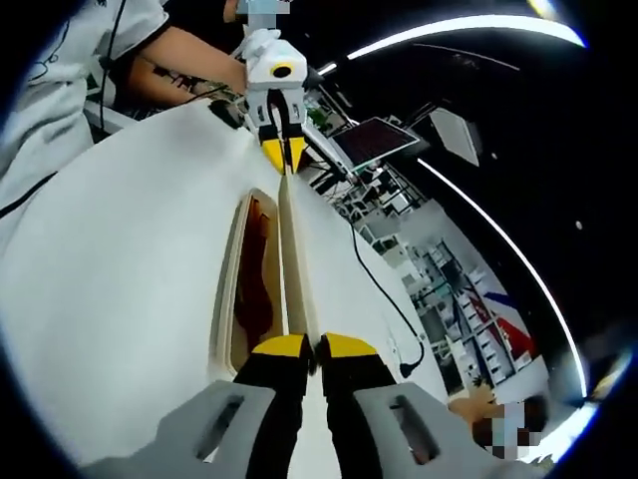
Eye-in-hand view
**Question:** What's the camera depth reading for the raised lid near 295,261? In centimeters, please. Number only.
**Answer:** 16.8

**Question:** What's the camera depth reading for the point at 334,161? In centimeters, please. Number only.
**Answer:** 55.3

**Question:** What's the camera depth reading for the point at 331,80? In centimeters, please. Number only.
**Answer:** 429.4

**Question:** What's the camera depth reading for the point at 333,177? In centimeters, please. Number only.
**Answer:** 77.2

**Question:** What's the camera depth reading for the point at 474,282? In centimeters, please. Number only.
**Answer:** 388.3

**Question:** What's the camera depth reading for the point at 215,160? In centimeters, please. Number only.
**Answer:** 28.1

**Question:** How far is the raised lid near 295,261 located from the point at 333,177? In centimeters, please. Number only.
**Answer:** 66.1

**Question:** Out of the point at 146,256 and the point at 335,90, which is closer in?
**Answer:** point at 146,256

